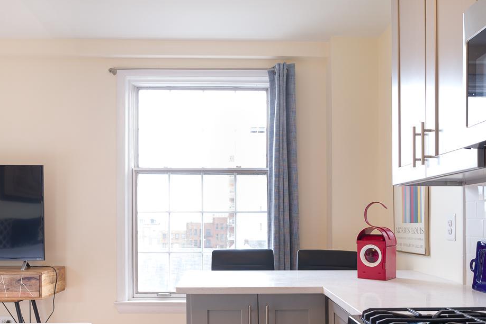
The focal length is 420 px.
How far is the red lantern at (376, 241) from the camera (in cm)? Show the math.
Edge pixels: (377, 201), (377, 280)
Actual size: about 39.5 cm
Size in pixels = 280 - 201 = 79 px
Depth = focal length * actual size / size in pixels = 420 * 39.5 / 79 = 210.0 cm
